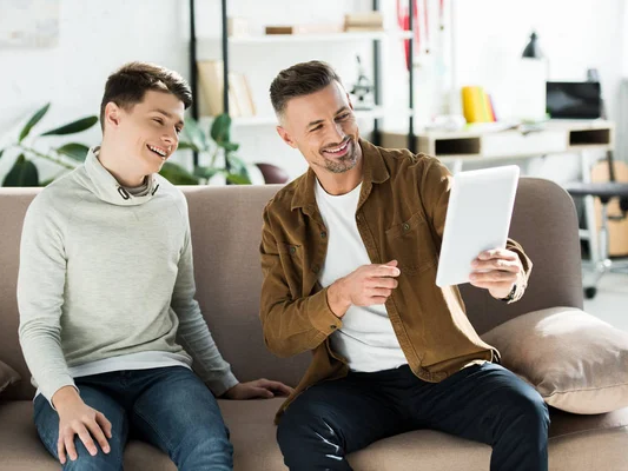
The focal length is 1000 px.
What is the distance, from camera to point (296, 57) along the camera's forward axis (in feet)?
17.7

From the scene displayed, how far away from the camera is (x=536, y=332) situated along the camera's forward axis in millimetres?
2151

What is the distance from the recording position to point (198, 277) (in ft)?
7.94

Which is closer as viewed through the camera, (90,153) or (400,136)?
(90,153)

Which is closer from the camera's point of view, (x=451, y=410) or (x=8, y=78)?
(x=451, y=410)

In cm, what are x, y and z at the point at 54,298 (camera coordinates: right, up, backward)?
(-53, -13, -204)

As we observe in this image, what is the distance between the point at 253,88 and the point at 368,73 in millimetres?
706

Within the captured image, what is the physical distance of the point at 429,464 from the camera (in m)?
1.94

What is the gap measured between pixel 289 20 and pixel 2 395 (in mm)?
3458

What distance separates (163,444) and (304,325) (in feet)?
1.21

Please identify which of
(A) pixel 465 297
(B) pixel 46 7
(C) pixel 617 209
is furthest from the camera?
(C) pixel 617 209

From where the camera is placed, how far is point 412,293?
2039mm

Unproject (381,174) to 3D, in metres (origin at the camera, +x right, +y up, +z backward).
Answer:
(0.14, 0.13, -2.09)

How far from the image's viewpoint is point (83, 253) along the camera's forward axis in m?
2.08

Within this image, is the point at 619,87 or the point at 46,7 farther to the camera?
the point at 619,87

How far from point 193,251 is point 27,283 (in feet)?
1.60

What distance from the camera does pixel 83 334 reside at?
6.90 feet

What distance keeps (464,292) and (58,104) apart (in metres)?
2.99

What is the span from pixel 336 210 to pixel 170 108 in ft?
1.41

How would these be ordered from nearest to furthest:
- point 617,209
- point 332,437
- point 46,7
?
point 332,437 → point 46,7 → point 617,209

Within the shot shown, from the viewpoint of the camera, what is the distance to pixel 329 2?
5.43 metres

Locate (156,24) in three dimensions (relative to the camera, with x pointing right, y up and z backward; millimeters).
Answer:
(-792, 1061, -4992)

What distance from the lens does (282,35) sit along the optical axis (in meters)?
4.93
